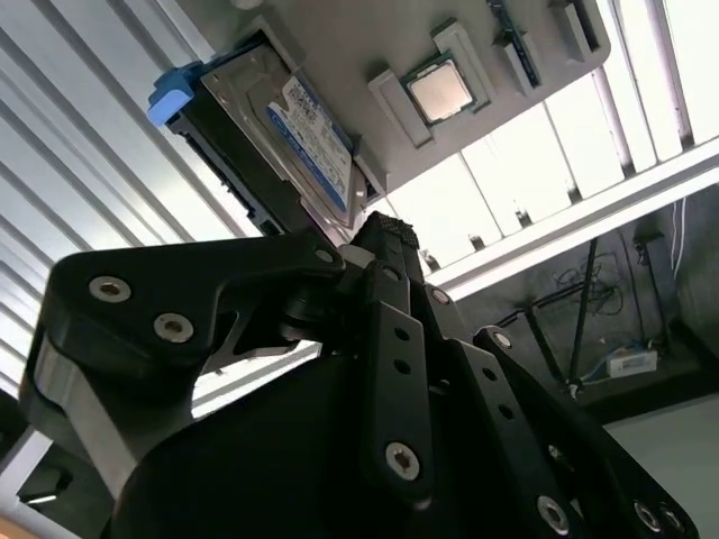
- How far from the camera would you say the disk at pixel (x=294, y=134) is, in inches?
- In camera coordinates, the disk at pixel (x=294, y=134) has a depth of 8.2 inches.
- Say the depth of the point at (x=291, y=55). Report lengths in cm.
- The range from the camera to the point at (x=291, y=55) is 26.6 centimetres.
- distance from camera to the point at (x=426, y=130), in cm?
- The camera sees the point at (x=426, y=130) at a depth of 29.6 centimetres.
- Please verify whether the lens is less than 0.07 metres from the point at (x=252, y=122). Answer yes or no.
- no
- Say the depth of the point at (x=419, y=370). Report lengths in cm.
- The range from the camera to the point at (x=419, y=370) is 8.6 centimetres.
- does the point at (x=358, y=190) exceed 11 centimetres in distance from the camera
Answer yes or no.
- yes
